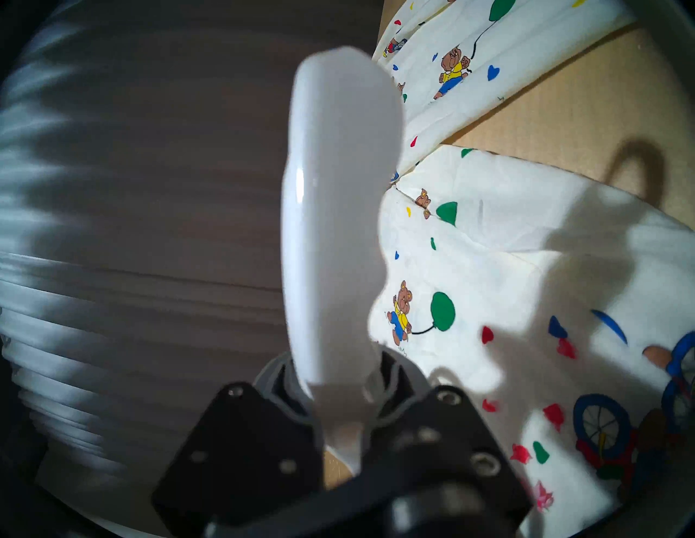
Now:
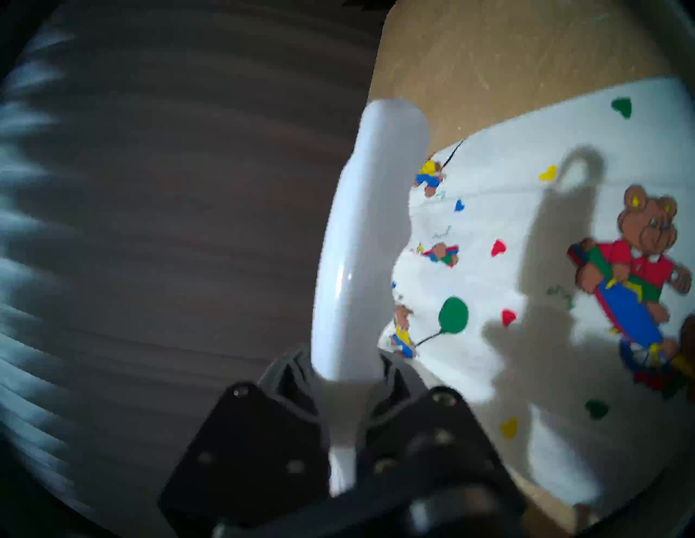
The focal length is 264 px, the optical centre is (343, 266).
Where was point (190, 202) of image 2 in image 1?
[210, 128]
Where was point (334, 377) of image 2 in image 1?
moved
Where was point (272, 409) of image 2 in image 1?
on the gripper
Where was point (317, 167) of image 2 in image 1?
hidden
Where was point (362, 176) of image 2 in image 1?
moved
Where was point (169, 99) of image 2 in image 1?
[186, 29]
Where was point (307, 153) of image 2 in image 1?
hidden
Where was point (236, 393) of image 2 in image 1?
on the gripper
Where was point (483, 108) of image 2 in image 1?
out of view
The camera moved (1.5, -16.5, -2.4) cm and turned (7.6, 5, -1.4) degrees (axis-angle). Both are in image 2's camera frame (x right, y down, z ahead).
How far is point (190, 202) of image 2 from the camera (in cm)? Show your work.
Match in image 1: (210, 128)
Lens distortion: too large to triangulate
Depth by eye ≈ 96.8 cm
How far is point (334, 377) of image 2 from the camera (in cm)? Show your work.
Match in image 1: it moved, so can't triangulate
Depth by eye ≈ 7.8 cm
